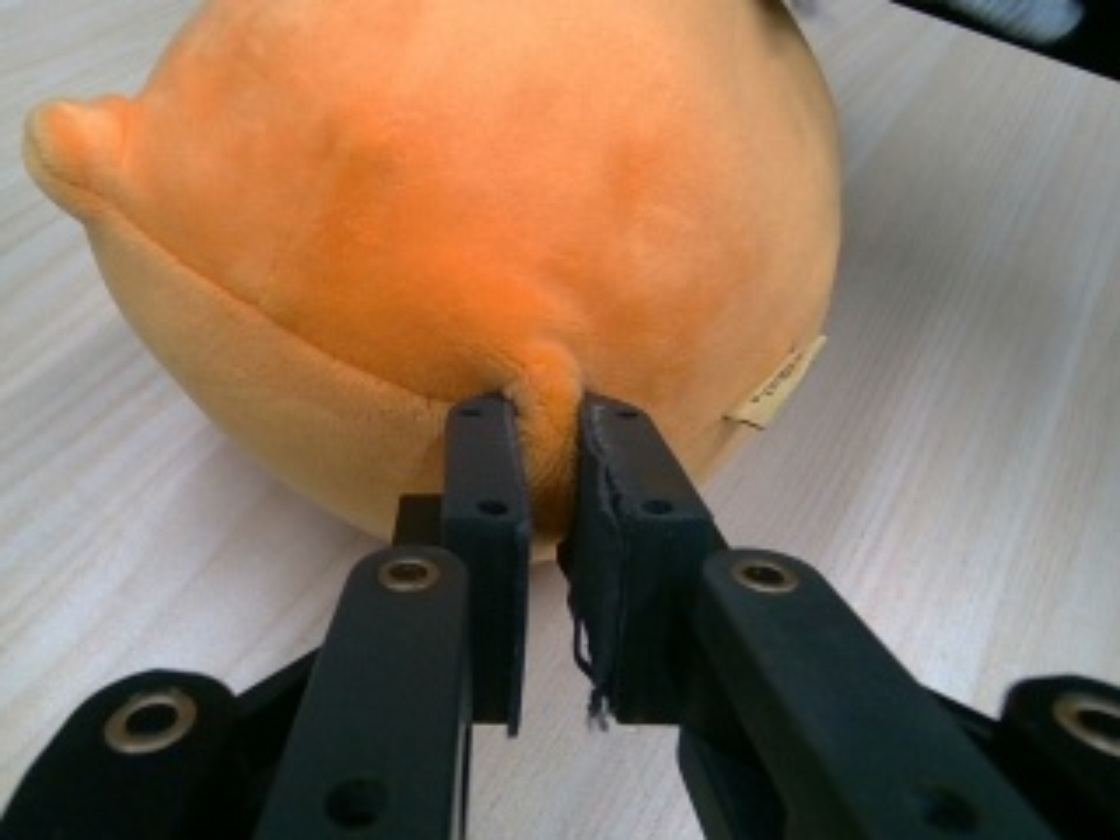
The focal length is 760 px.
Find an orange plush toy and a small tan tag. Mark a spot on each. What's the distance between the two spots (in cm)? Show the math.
Orange plush toy: at (428, 201), depth ≈ 9.0 cm
Small tan tag: at (757, 411), depth ≈ 11.7 cm
Difference across the image ≈ 5.5 cm
Depth difference = 11.7 − 9.0 = 2.7 cm
Distance = √(difference across the image² + depth difference²) = √(5.5² + 2.7²) = 6.1 cm
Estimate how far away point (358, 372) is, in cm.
9.5
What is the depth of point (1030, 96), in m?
0.299
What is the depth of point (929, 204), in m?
0.254
